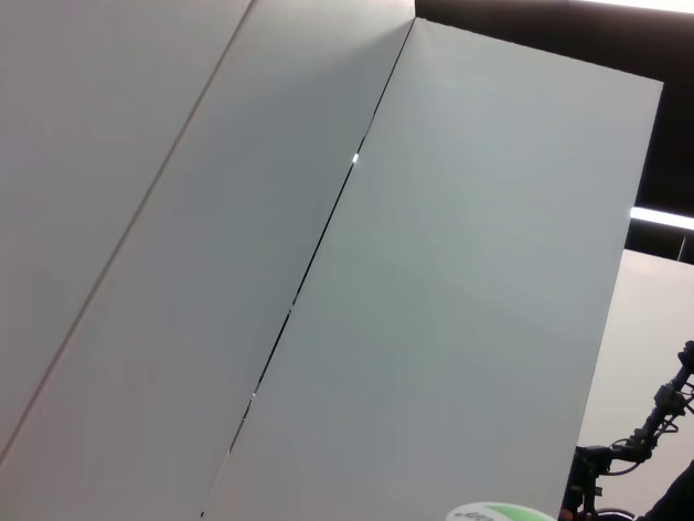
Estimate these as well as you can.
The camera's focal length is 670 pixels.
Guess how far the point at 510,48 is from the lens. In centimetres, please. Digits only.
100.4
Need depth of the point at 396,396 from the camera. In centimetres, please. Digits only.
84.4
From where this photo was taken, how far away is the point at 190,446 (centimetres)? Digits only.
72.7
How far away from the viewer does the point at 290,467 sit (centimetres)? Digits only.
82.3
